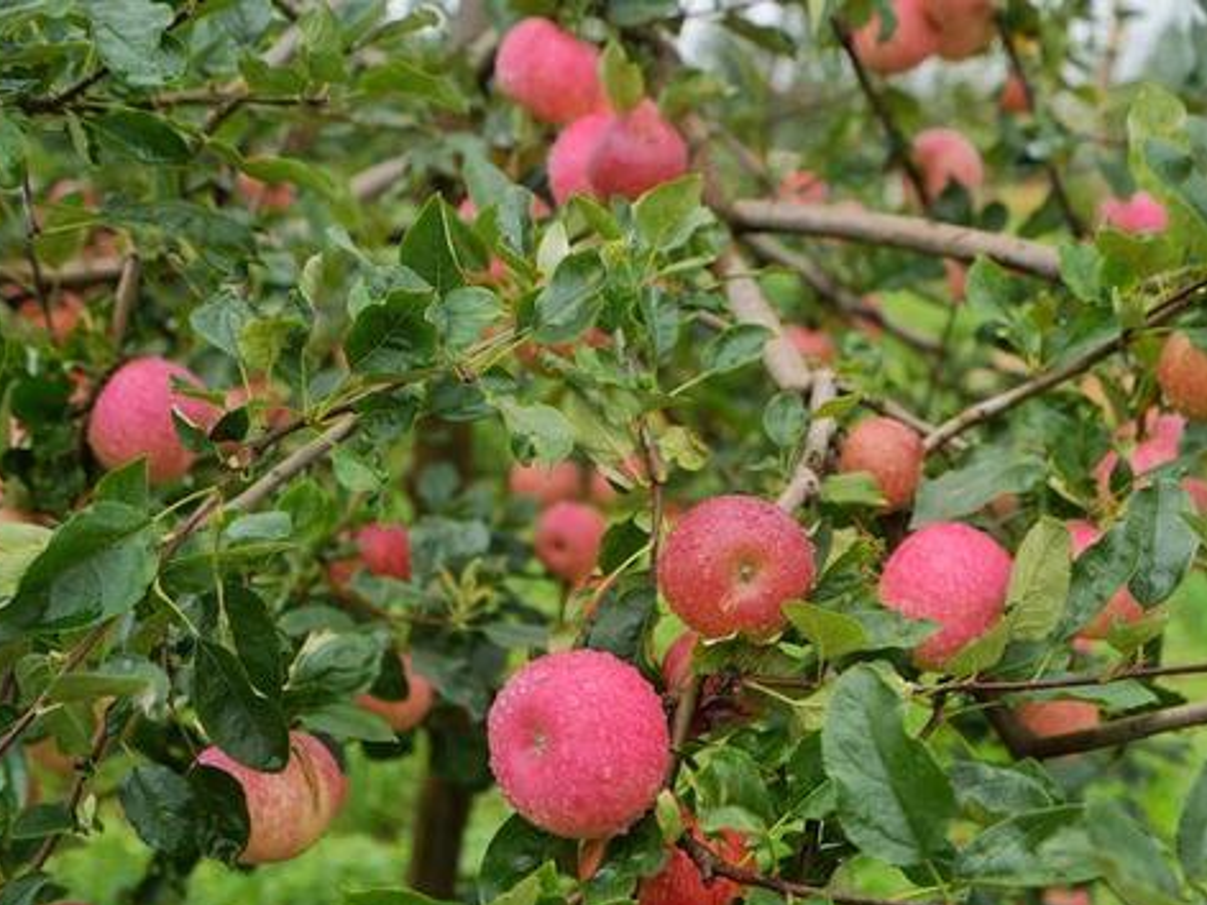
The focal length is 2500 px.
Query: Wider than 0.19 m? I mean the ripe red apple at [579, 745].
Result: no
Query: Tell me the distance from the viewpoint to the ripe red apple at [579, 745].
Result: The ripe red apple at [579, 745] appears at a camera distance of 1.022 m.
